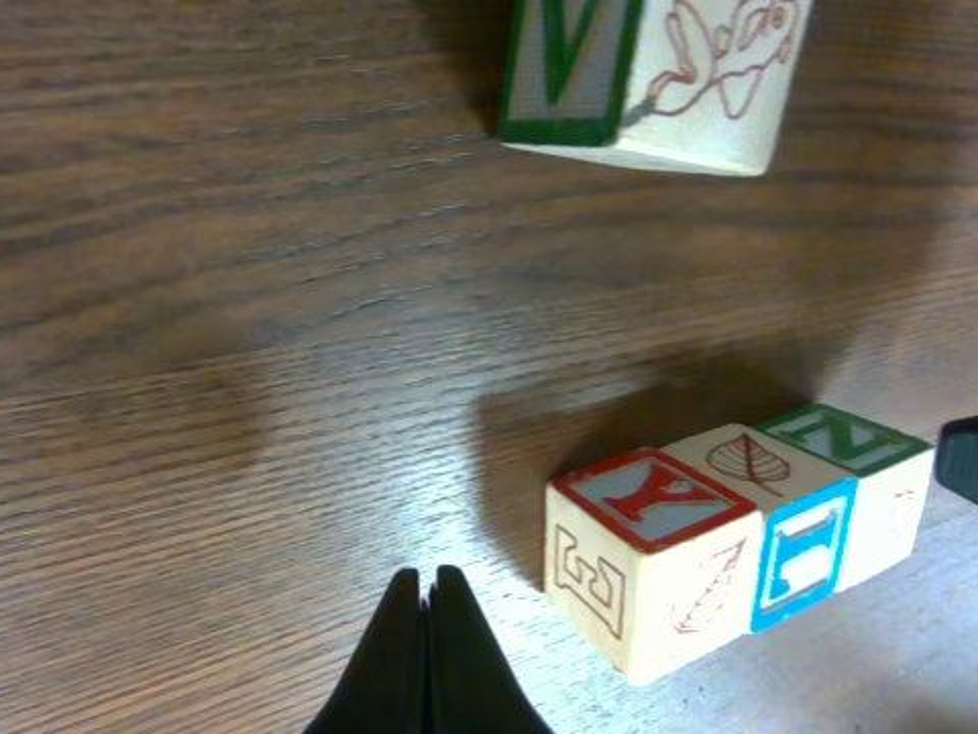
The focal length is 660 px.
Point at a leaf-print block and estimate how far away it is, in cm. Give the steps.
Position in the image: (650, 531)
Edge pixels: (654, 449), (654, 679)
Span in the image = 679 - 449 = 230 px
Real span ≈ 4.7 cm
Distance = focal length * real span / span in the image = 660 * 4.7 / 230 = 13.5 cm
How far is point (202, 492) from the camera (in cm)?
10.6
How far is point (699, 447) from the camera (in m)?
0.15
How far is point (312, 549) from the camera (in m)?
0.12
